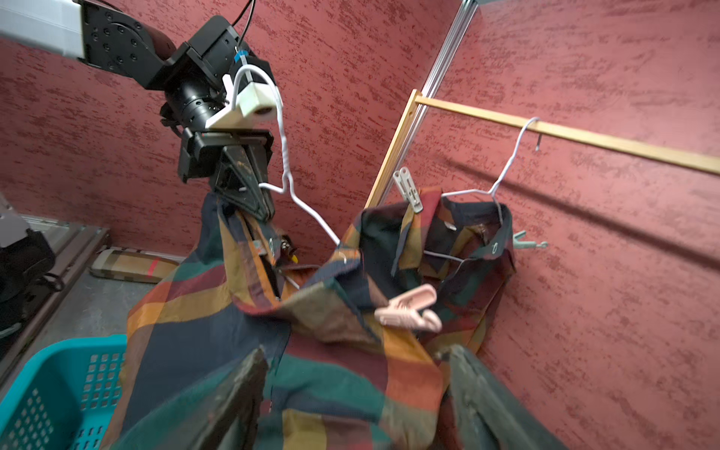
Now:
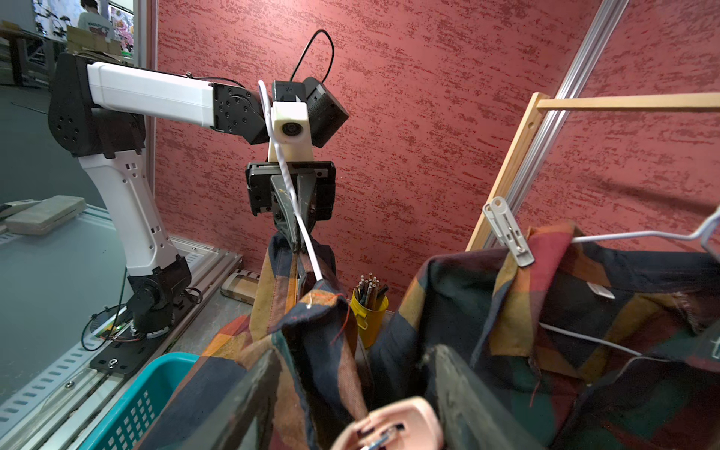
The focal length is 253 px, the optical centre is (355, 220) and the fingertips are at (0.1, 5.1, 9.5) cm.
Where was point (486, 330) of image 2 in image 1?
[398, 253]
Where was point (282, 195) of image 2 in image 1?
[242, 167]
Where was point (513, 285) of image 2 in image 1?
[412, 224]
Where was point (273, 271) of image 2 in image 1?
[234, 238]
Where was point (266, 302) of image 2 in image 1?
[239, 267]
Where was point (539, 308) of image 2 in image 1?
[425, 237]
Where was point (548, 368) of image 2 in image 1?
[425, 274]
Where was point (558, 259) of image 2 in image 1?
[435, 207]
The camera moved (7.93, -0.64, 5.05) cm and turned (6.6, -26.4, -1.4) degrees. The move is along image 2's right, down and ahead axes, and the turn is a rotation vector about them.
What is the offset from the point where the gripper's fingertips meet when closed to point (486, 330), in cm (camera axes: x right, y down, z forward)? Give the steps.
In image 1: (398, 253)
Lens distortion: small
Corrected for the turn = (398, 253) rotated by (-6.6, 26.4, 1.4) degrees = (541, 298)
Disparity in x = 541 - 486 = 55 px
Pixels from centre = 541 - 355 = 186 px
Depth = (focal length * move right - pixels from centre * move ahead) / disparity = (253 * 7.93 - 186 * 5.05) / 55 = (2006.29 - 939.3) / 55 = 1066.99 / 55 = 19.4 cm
Right of the camera ~ 10.1 cm
Down from the camera ~ 7.9 cm
Offset = (right, down, depth) - fingertips = (10.1, 7.9, 19.4) - (0.1, 5.1, 9.5) = (10.0, 2.8, 9.9) cm
Would closing now pinch that exact spot? no
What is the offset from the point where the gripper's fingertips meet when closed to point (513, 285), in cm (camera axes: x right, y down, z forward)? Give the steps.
In image 1: (412, 224)
Lens distortion: small
Corrected for the turn = (412, 224) rotated by (-6.6, 26.4, 1.4) degrees = (562, 262)
Disparity in x = 562 - 513 = 49 px
Pixels from centre = 562 - 355 = 207 px
Depth = (focal length * move right - pixels from centre * move ahead) / disparity = (253 * 7.93 - 207 * 5.05) / 49 = (2006.29 - 1045.35) / 49 = 960.94 / 49 = 19.6 cm
Right of the camera ~ 12.3 cm
Down from the camera ~ 4.7 cm
Offset = (right, down, depth) - fingertips = (12.3, 4.7, 19.6) - (0.1, 5.1, 9.5) = (12.2, -0.4, 10.1) cm
Would closing now pinch that exact spot? no
